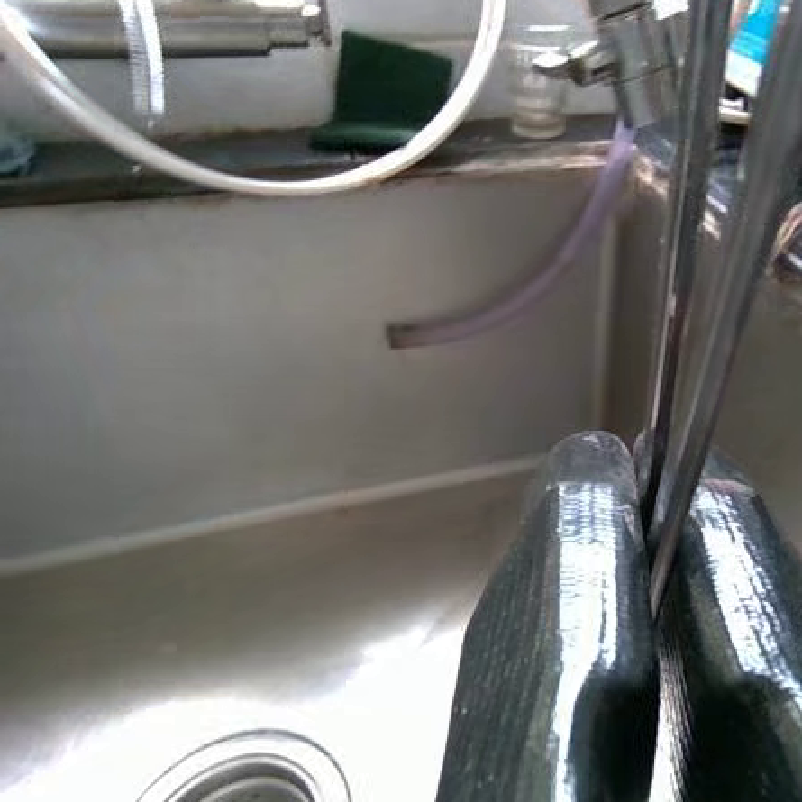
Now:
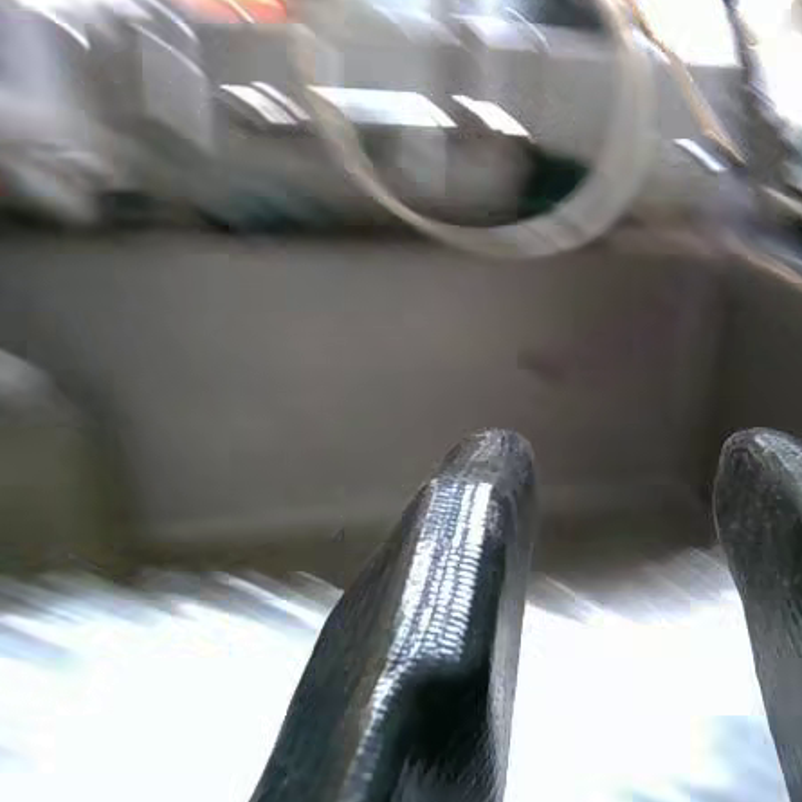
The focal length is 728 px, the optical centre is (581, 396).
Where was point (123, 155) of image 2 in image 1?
out of view
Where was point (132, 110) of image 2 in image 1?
out of view
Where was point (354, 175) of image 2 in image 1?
[54, 102]
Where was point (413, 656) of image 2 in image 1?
on the gripper
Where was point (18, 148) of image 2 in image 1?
out of view
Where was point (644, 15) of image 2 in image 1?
out of view
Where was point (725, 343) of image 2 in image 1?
[631, 295]
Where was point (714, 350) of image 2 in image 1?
[620, 302]
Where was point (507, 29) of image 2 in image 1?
out of view
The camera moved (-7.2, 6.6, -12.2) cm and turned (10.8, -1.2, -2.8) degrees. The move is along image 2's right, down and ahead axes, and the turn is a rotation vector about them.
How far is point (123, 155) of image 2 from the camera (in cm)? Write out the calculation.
Same point in image 1: out of view, so can't triangulate
Depth ≈ 46.3 cm
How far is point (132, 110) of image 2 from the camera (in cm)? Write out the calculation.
Same point in image 1: out of view, so can't triangulate
Depth ≈ 45.9 cm
